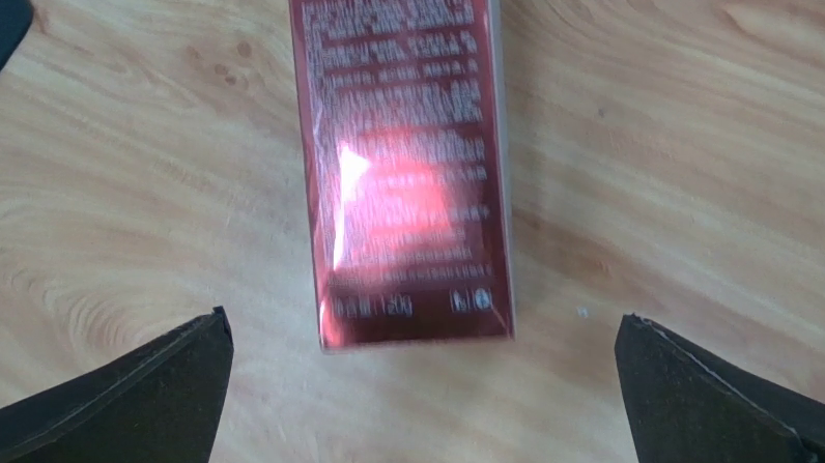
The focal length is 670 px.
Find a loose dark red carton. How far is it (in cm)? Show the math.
Position in the image: (407, 182)
Endpoints: (300, 119), (502, 103)
Span in pixels = sqrt((502 - 300)^2 + (119 - 103)^2) = 203 px
True span ≈ 5.6 cm
Depth = focal length * true span / span in pixels = 670 * 5.6 / 203 = 18.5 cm
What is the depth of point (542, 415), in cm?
22.4
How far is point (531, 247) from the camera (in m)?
0.221
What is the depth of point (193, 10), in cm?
23.3
